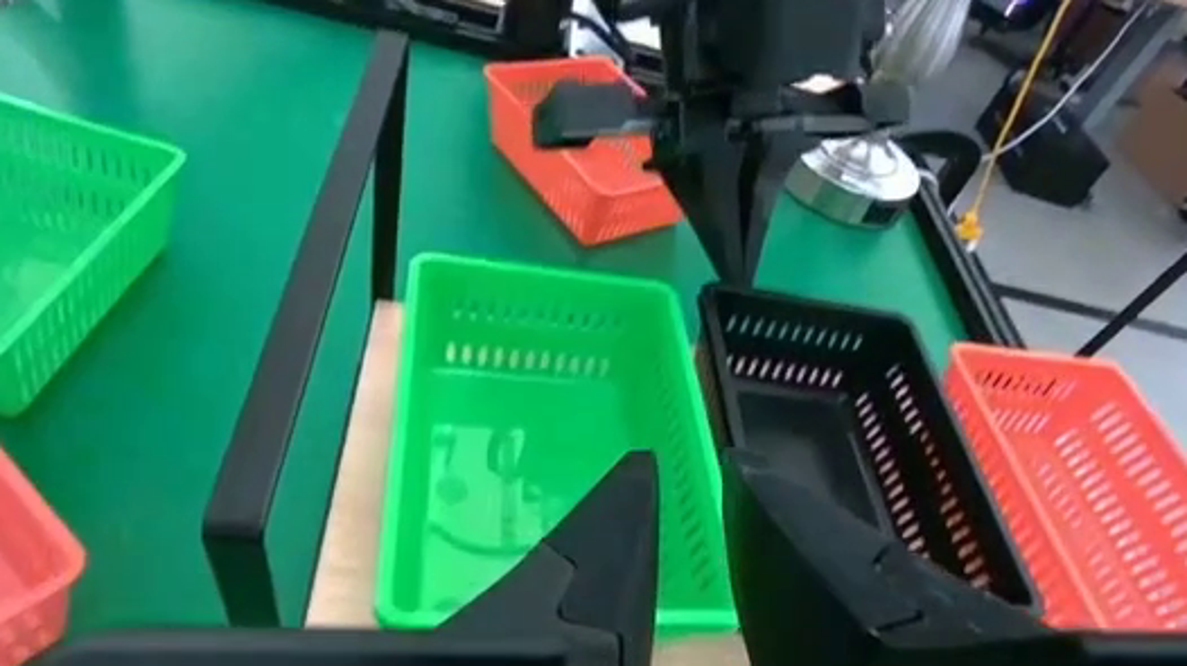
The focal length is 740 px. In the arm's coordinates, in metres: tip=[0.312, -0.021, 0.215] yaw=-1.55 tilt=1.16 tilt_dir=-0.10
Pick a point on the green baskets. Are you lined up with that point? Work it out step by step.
Green baskets: pixel (538, 427)
Spot straight below the gripper: below the image
Error right in the image ~ -0.003 m
Error up in the image ~ 0.142 m
Image right, in the arm's axes = (cos(yaw), sin(yaw)) = (cos(-1.55), sin(-1.55)) = (0.021, -1.000)
Image up, in the arm's axes = (-sin(yaw), cos(yaw)) = (1.000, 0.021)
Move = error right * image right + error up * image up = -0.003 * (0.021, -1.000) + 0.142 * (1.000, 0.021) = (0.142, 0.006) m
Target = tip + move = (0.312, -0.021) + (0.142, 0.006) = (0.454, -0.015) m
Length of the move = sqrt(0.142**2 + 0.006**2) = 0.142 m
Lined up (within 0.02 m)? 0.142 >= 0.02, so no
